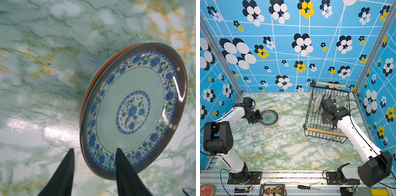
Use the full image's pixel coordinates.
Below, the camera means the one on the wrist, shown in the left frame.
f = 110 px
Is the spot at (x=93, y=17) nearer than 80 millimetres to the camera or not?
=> no
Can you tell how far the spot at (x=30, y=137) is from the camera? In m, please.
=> 0.131
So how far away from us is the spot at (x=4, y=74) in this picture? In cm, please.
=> 10.2
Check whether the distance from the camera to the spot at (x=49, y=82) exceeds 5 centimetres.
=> yes
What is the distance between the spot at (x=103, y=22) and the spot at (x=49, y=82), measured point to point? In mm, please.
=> 86
